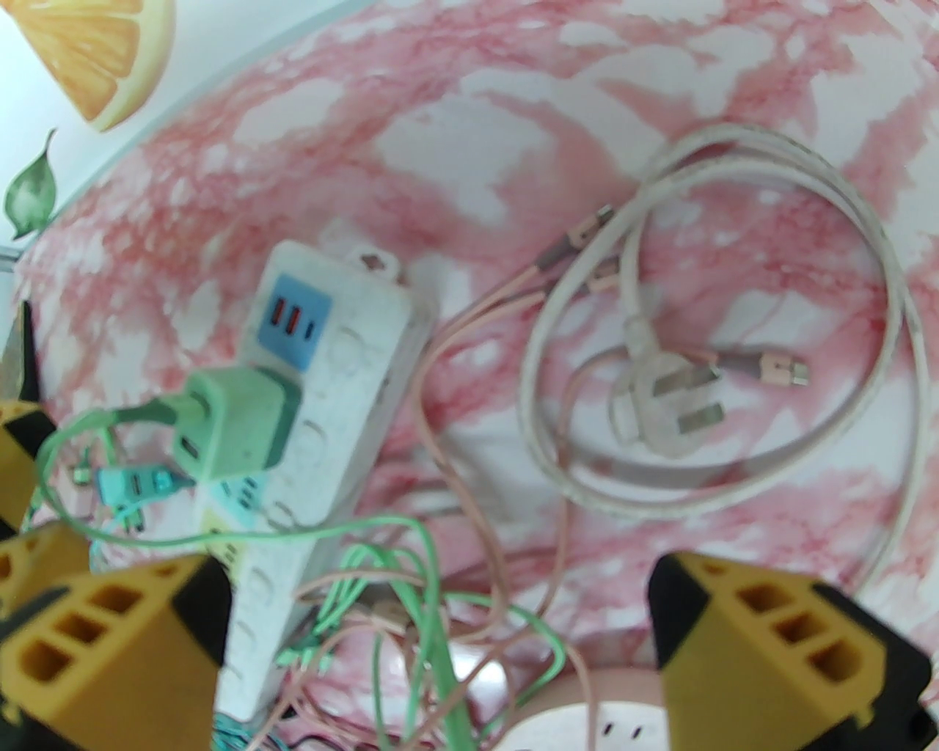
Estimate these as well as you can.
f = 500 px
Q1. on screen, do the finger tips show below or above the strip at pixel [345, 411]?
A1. Below.

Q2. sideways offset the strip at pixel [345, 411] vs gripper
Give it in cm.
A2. 3.9 centimetres to the left.

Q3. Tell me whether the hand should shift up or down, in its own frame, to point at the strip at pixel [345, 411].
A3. Down.

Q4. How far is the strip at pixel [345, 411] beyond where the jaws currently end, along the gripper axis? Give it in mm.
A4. ~101 millimetres.

